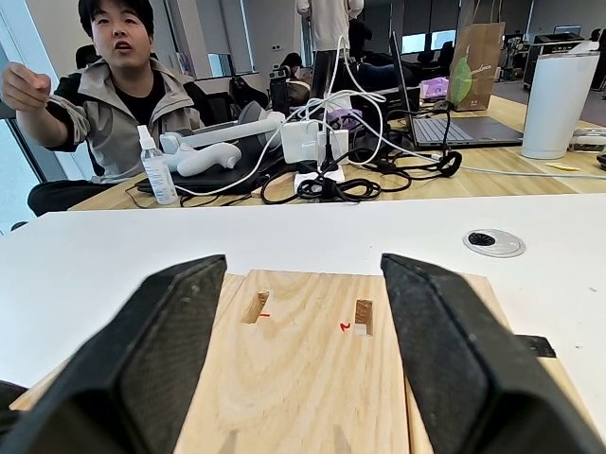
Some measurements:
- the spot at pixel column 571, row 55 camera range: 18.1 inches
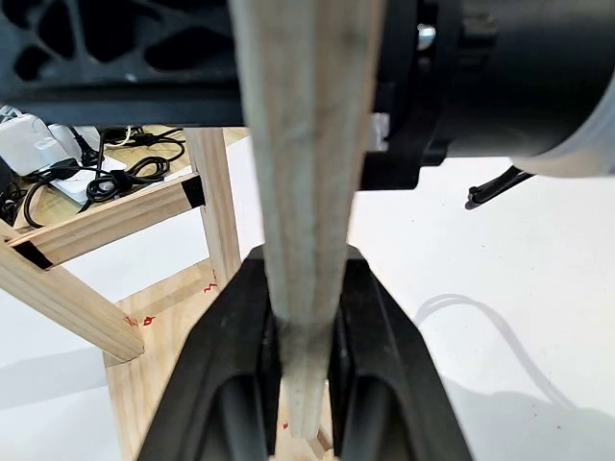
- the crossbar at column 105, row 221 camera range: 7.6 inches
